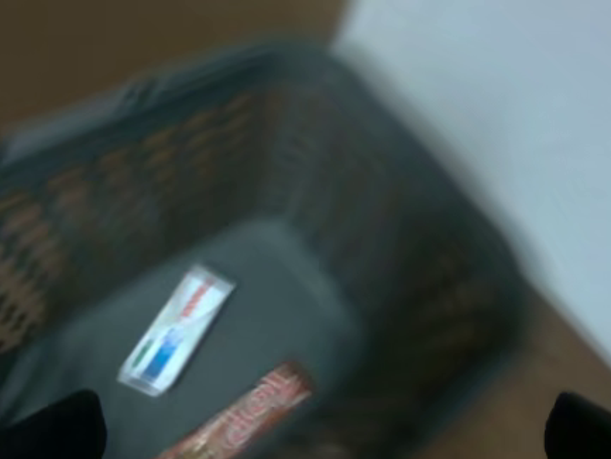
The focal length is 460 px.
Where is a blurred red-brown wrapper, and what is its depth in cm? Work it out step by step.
Location: (232, 422)
Opposite edges: (214, 416), (241, 451)
Apparent span = sqrt((241 - 214)**2 + (451 - 416)**2) = 44 px
Real span ~ 4.2 cm
Depth = focal length * real span / apparent span = 460 * 4.2 / 44 = 43.9 cm
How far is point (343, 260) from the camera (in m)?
0.505
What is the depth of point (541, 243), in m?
0.627
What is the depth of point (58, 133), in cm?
28.8
